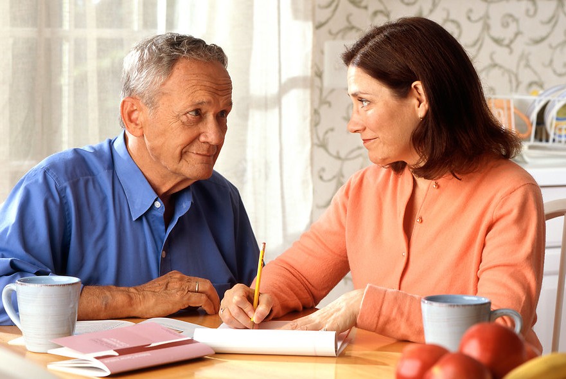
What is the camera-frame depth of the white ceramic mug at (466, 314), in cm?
168.4
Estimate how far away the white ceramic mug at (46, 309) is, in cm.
181.6
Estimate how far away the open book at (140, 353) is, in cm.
177.5
